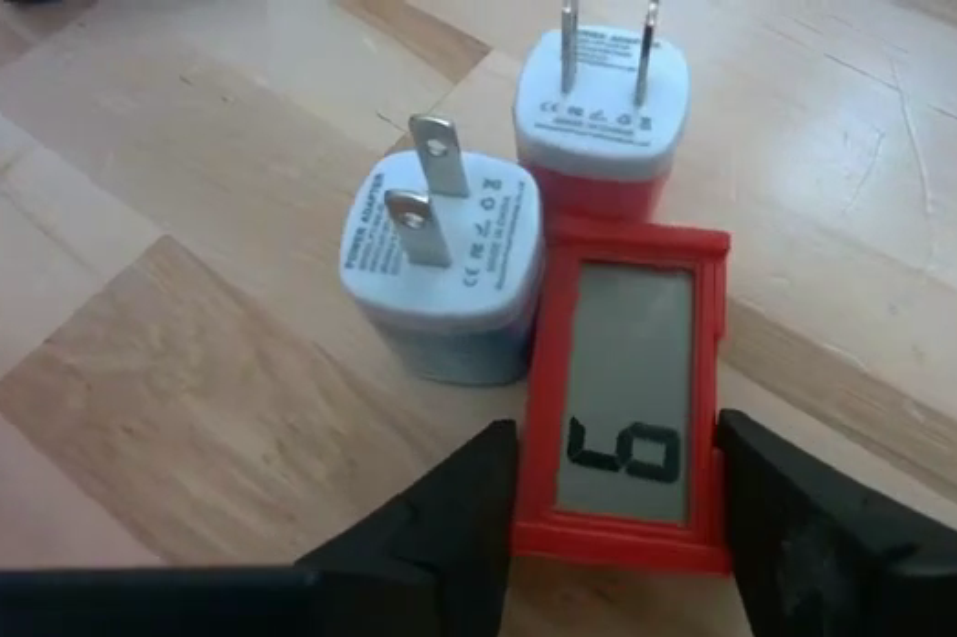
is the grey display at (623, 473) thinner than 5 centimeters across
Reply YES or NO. YES
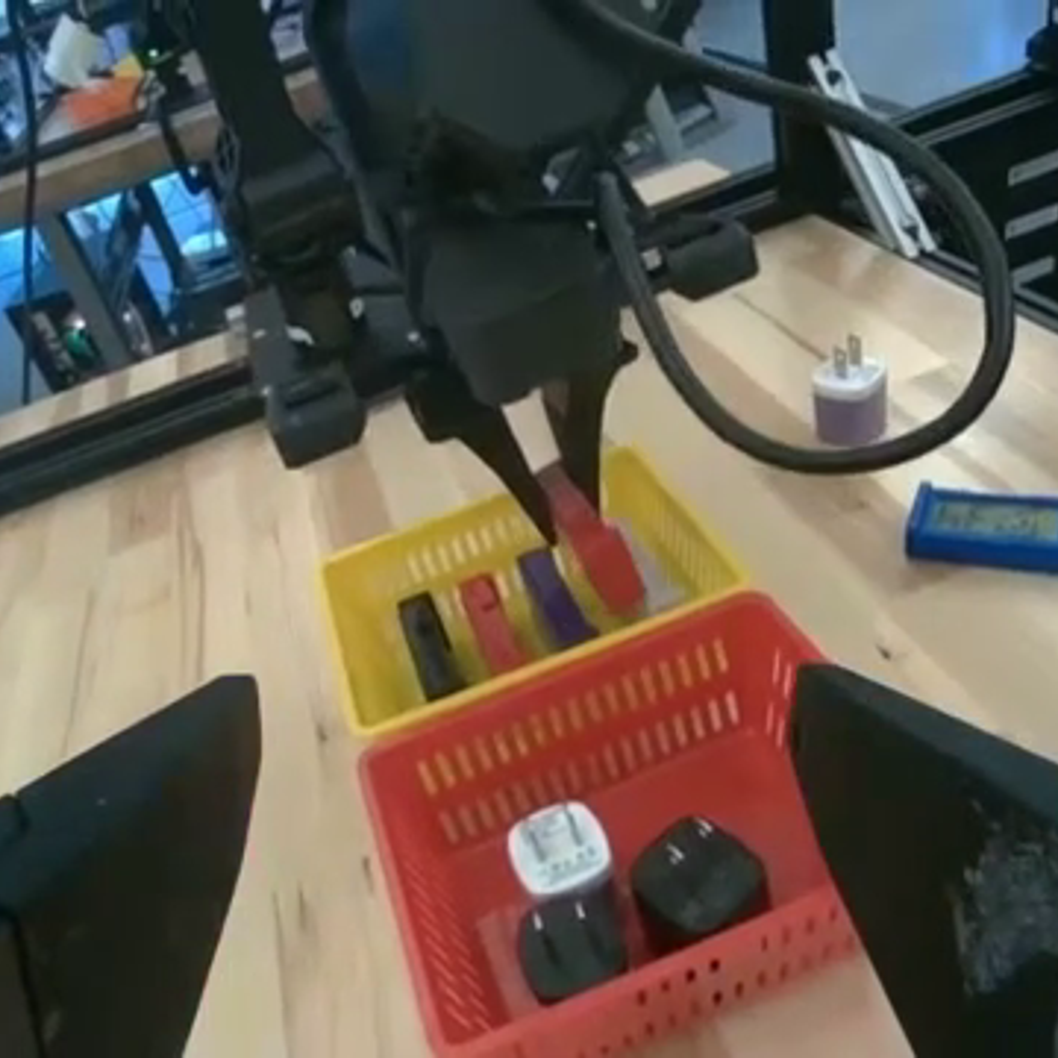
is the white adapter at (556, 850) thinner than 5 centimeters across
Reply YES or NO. YES
